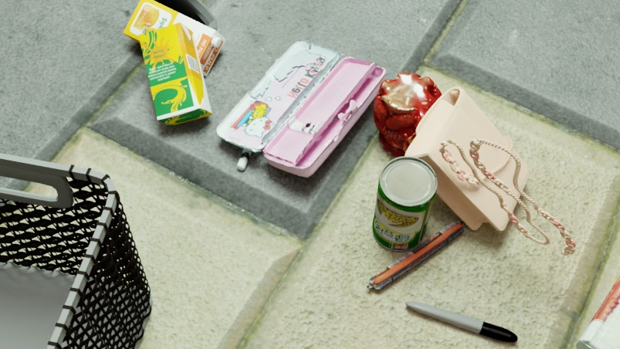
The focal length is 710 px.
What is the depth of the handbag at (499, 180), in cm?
83.1
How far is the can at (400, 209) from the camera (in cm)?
84.0
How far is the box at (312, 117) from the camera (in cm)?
93.1
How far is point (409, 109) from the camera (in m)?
0.859
